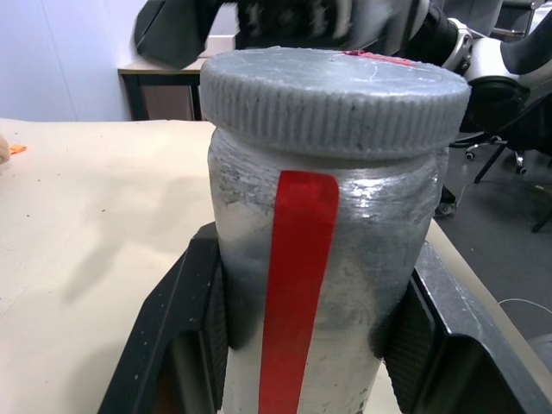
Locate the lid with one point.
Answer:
[332,96]

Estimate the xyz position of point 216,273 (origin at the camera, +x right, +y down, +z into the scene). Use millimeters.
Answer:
(-12, 13, 67)

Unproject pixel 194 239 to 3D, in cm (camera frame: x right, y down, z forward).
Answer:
(-1.8, 0.7, 7.5)

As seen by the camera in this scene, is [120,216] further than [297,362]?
Yes

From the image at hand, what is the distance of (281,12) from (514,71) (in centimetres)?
26.4

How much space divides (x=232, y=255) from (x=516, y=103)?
343 mm

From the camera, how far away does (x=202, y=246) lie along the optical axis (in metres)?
0.073

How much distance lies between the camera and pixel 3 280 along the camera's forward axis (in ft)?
1.000

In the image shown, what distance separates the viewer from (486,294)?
285mm

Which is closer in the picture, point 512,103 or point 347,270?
point 347,270

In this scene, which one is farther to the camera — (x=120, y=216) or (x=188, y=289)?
(x=120, y=216)

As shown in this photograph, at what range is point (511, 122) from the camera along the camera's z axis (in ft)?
1.054

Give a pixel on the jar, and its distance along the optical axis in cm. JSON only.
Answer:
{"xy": [345, 260], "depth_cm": 5.8}

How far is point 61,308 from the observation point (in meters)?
0.276

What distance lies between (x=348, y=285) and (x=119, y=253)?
1.062ft

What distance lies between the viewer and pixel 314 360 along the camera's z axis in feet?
0.224

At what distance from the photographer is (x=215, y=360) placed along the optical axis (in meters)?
0.064

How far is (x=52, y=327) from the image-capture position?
259 mm
